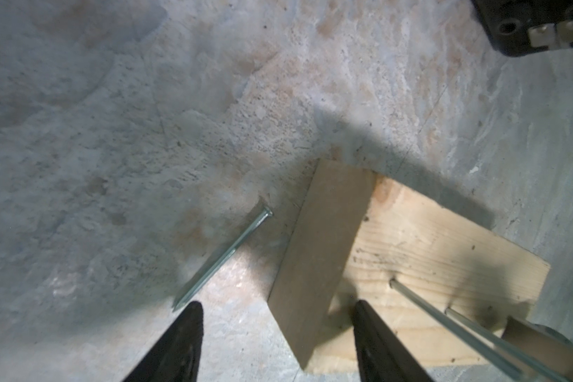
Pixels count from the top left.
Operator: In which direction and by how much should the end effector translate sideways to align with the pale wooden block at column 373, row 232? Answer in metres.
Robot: right 0.036 metres
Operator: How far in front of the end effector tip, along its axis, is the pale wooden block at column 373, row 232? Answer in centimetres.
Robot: around 0.8 centimetres
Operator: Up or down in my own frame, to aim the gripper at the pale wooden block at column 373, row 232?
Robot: up
